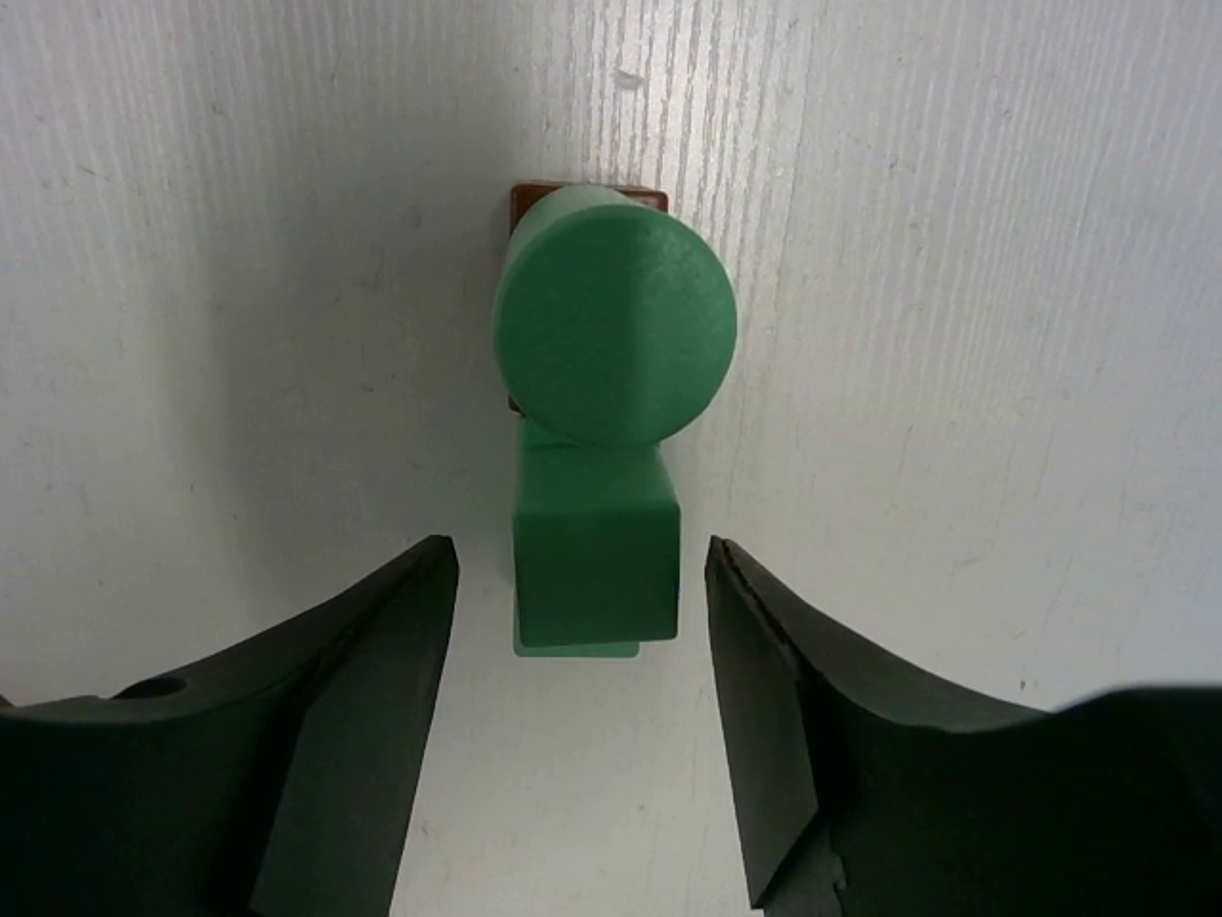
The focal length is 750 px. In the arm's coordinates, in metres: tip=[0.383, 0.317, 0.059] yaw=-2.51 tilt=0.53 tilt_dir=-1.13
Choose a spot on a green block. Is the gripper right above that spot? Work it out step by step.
Green block: at (596, 593)
Where the gripper would land: (579, 553)
Offset right in the picture ≈ 0.002 m
Offset up in the picture ≈ 0.001 m
Picture right, in the arm's axes = (cos(yaw), sin(yaw)) = (cos(-2.51), sin(-2.51)) = (-0.807, -0.590)
Picture up, in the arm's axes = (-sin(yaw), cos(yaw)) = (0.590, -0.807)
Move = offset right · picture right + offset up · picture up = 0.002 · (-0.807, -0.590) + 0.001 · (0.590, -0.807) = (-0.001, -0.002) m
Goal = tip + move = (0.383, 0.317) + (-0.001, -0.002) = (0.382, 0.315) m
Distance to move = √((-0.001)² + (-0.002)²) = 0.002 m
Lined up (within 0.02 m)? 0.002 < 0.02, so yes
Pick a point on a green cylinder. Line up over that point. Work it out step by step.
Green cylinder: at (615, 341)
Where the gripper would land: (579, 553)
Offset right in the picture ≈ 0.001 m
Offset up in the picture ≈ 0.052 m
Picture right, in the arm's axes = (cos(yaw), sin(yaw)) = (cos(-2.51), sin(-2.51)) = (-0.807, -0.590)
Picture up, in the arm's axes = (-sin(yaw), cos(yaw)) = (0.590, -0.807)
Move = offset right · picture right + offset up · picture up = 0.001 · (-0.807, -0.590) + 0.052 · (0.590, -0.807) = (0.030, -0.043) m
Goal = tip + move = (0.383, 0.317) + (0.030, -0.043) = (0.413, 0.274) m
Distance to move = √(0.030² + (-0.043)²) = 0.052 m
Lined up already (within 0.02 m)? 0.052 ≥ 0.02, so no
